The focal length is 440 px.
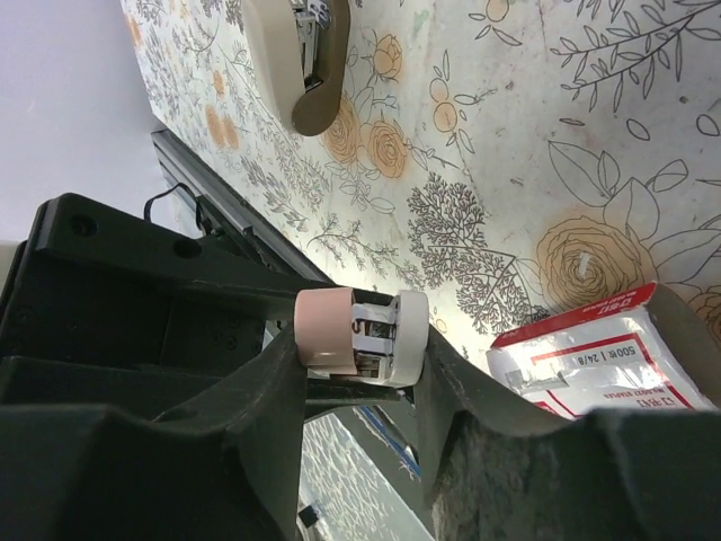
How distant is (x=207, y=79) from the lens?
1.204ft

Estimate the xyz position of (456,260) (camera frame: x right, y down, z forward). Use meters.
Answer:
(0.041, -0.006, 0.194)

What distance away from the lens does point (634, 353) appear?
119 mm

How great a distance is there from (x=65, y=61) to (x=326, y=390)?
0.632 m

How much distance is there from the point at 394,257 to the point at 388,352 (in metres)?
0.112

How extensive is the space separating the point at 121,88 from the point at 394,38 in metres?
0.581

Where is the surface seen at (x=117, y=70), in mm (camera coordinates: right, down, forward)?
(-336, -279, 593)

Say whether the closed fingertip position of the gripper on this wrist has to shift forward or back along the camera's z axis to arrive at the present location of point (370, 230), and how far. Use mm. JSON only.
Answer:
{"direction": "forward", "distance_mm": 95}

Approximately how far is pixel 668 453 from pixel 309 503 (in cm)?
78.1

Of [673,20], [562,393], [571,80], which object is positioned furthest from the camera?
[562,393]

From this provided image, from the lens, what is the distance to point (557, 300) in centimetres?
15.8

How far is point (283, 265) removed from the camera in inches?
15.53

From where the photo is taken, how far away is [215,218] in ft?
1.584

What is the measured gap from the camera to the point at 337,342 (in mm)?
121

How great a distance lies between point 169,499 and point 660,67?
133 millimetres

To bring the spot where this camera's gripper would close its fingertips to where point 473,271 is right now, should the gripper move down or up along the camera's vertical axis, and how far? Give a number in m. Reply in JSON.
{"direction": "up", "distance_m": 0.021}

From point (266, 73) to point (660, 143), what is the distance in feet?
0.504

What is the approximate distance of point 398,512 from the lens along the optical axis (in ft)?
1.225

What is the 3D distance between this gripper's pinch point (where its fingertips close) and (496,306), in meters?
0.066

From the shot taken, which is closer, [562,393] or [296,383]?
[296,383]

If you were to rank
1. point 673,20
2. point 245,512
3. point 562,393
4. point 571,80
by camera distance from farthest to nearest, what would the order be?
point 562,393, point 571,80, point 673,20, point 245,512

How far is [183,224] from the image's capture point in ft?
2.353

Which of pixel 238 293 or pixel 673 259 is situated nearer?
pixel 673 259

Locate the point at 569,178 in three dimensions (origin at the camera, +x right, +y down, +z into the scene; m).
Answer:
(0.064, -0.030, 0.136)

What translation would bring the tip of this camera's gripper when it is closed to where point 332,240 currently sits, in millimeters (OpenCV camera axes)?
(-20, -41, 138)

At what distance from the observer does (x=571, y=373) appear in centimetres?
14.0

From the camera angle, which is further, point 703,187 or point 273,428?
point 703,187
